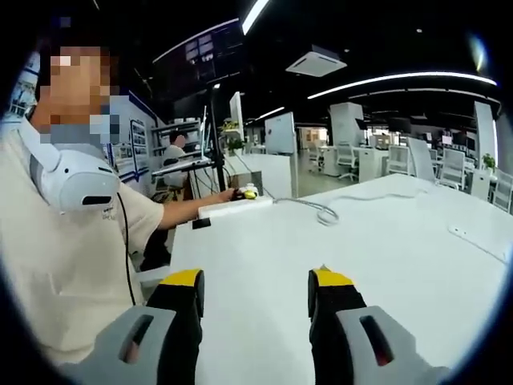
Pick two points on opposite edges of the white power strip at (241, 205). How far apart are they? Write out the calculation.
Real size ~ 22.7 cm
Edges: (199, 213), (272, 200)
Size in pixels = sqrt((272 - 199)**2 + (213 - 200)**2) = 74 px
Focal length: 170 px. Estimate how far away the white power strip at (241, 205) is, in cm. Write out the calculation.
Distance = focal length * real size / size in pixels = 170 * 22.7 / 74 = 52.1 cm
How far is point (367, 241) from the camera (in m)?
0.273
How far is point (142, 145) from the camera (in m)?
3.108
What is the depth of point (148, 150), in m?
3.584
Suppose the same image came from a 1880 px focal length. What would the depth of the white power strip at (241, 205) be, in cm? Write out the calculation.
Distance = focal length * real size / size in pixels = 1880 * 22.7 / 74 = 576.7 cm
